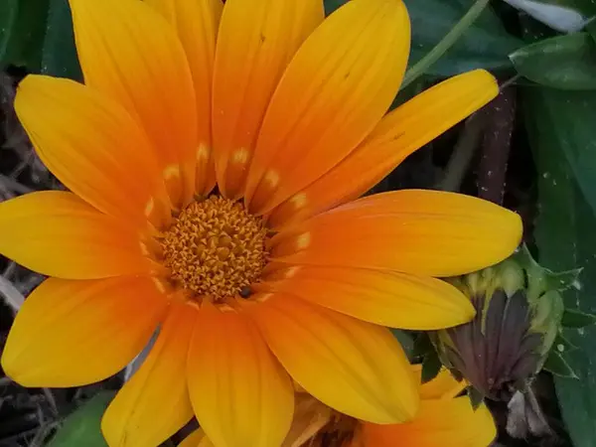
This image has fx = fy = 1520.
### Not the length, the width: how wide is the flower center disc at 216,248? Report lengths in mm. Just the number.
16

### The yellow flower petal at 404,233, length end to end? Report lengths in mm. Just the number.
36

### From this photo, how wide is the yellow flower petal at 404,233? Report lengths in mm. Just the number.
12

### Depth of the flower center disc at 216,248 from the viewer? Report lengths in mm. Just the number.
240

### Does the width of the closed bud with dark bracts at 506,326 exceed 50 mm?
No.

